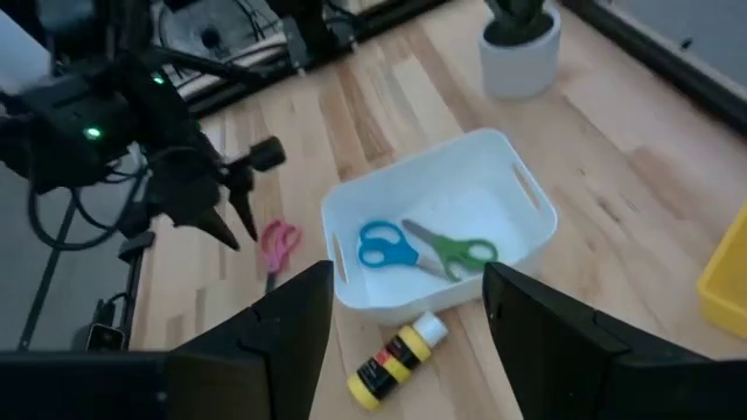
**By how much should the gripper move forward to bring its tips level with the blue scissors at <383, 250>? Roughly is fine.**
28 centimetres ahead.

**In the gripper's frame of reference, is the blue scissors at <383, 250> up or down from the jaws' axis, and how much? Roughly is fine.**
Shift 13 centimetres down.

